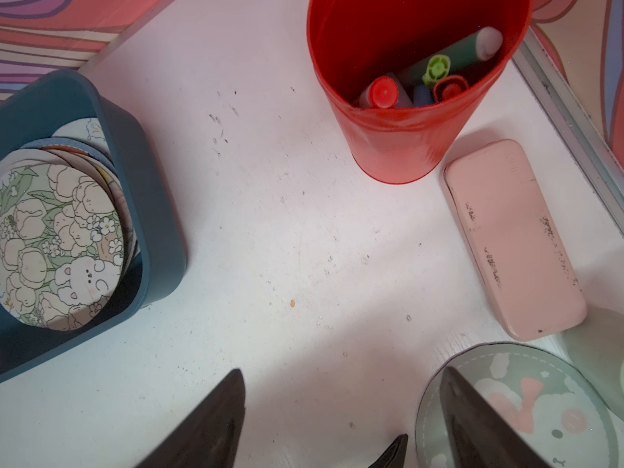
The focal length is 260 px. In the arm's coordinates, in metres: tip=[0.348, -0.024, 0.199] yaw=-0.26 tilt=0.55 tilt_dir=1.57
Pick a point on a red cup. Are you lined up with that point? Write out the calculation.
Red cup: pixel (385, 137)
Where the gripper would land: (374, 296)
Offset right in the picture ≈ 0.013 m
Offset up in the picture ≈ 0.107 m
Picture right, in the arm's axes = (cos(yaw), sin(yaw)) = (cos(-0.26), sin(-0.26)) = (0.966, -0.257)
Picture up, in the arm's axes = (-sin(yaw), cos(yaw)) = (0.257, 0.966)
Move = offset right × picture right + offset up × picture up = 0.013 × (0.966, -0.257) + 0.107 × (0.257, 0.966) = (0.040, 0.100) m
New position = tip + move = (0.348, -0.024) + (0.040, 0.100) = (0.388, 0.076) m
Length of the move = √(0.040² + 0.100²) = 0.108 m
Lined up (within 0.02 m)? 0.108 ≥ 0.02, so no
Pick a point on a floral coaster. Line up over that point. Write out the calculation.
Floral coaster: pixel (54, 225)
Where the gripper would land: (374, 296)
Offset right in the picture ≈ -0.364 m
Offset up in the picture ≈ 0.068 m
Picture right, in the arm's axes = (cos(yaw), sin(yaw)) = (cos(-0.26), sin(-0.26)) = (0.966, -0.257)
Picture up, in the arm's axes = (-sin(yaw), cos(yaw)) = (0.257, 0.966)
Move = offset right × picture right + offset up × picture up = -0.364 × (0.966, -0.257) + 0.068 × (0.257, 0.966) = (-0.334, 0.159) m
New position = tip + move = (0.348, -0.024) + (-0.334, 0.159) = (0.014, 0.135) m
Length of the move = √((-0.334)² + 0.159²) = 0.370 m
Lined up to begin with (within 0.02 m)? 0.370 ≥ 0.02, so no
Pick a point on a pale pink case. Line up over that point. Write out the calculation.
Pale pink case: pixel (533, 289)
Where the gripper would land: (374, 296)
Offset right in the picture ≈ 0.142 m
Offset up in the picture ≈ 0.014 m
Picture right, in the arm's axes = (cos(yaw), sin(yaw)) = (cos(-0.26), sin(-0.26)) = (0.966, -0.257)
Picture up, in the arm's axes = (-sin(yaw), cos(yaw)) = (0.257, 0.966)
Move = offset right × picture right + offset up × picture up = 0.142 × (0.966, -0.257) + 0.014 × (0.257, 0.966) = (0.141, -0.023) m
New position = tip + move = (0.348, -0.024) + (0.141, -0.023) = (0.489, -0.047) m
Length of the move = √(0.141² + (-0.023)²) = 0.143 m
Lined up to begin with (within 0.02 m)? 0.143 ≥ 0.02, so no
